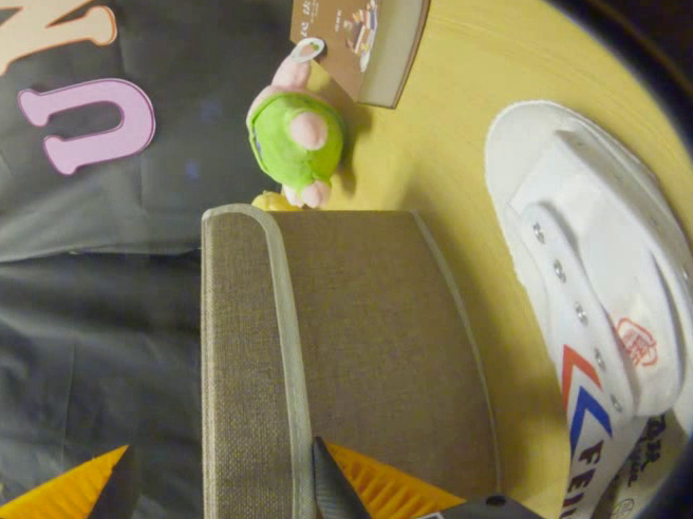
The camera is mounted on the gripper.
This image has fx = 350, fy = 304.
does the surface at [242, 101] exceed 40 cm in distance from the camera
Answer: yep
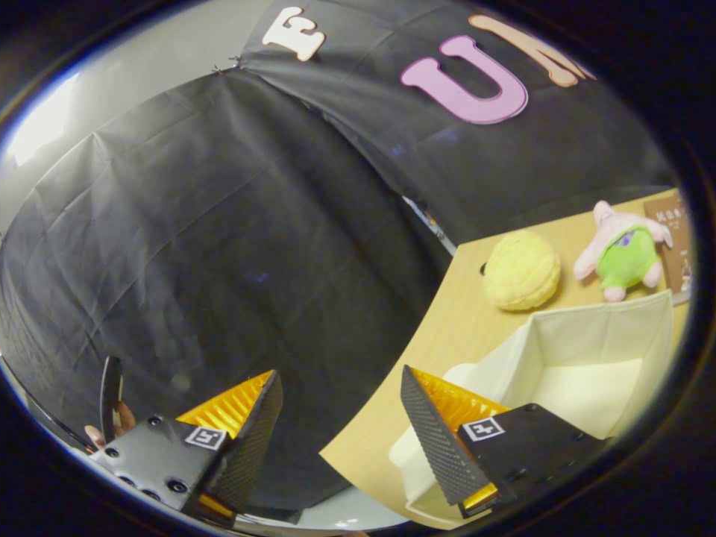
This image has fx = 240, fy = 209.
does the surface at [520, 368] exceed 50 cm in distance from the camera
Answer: nope
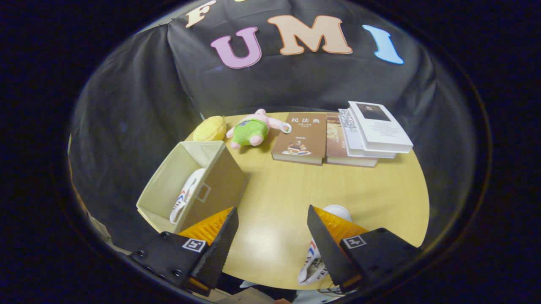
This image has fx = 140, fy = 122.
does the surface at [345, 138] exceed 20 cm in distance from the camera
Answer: yep
